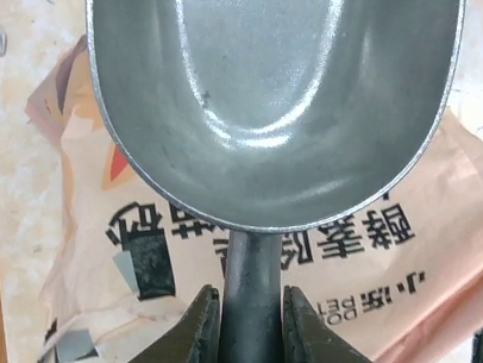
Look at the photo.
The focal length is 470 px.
> How much approach distance remains between the fingertips and the grey metal scoop at (271, 87)?
3.2 centimetres
> Determine the left-right offset of the grey metal scoop at (271, 87) from the fingertips.
right 0.4 centimetres
